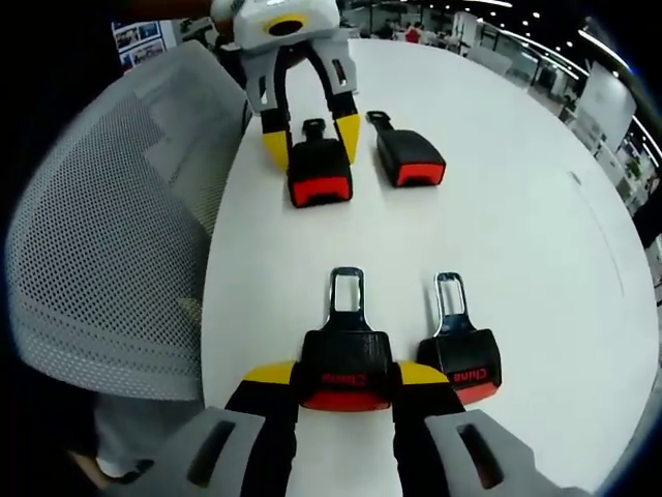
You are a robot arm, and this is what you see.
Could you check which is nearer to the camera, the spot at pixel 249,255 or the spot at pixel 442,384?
The spot at pixel 442,384

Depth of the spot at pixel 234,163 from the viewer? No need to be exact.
About 23 centimeters

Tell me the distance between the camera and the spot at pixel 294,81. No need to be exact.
About 37 centimeters

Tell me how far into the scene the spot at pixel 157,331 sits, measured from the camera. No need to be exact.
About 12 centimeters

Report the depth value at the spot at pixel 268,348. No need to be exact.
About 14 centimeters

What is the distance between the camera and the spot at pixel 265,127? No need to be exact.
About 17 centimeters

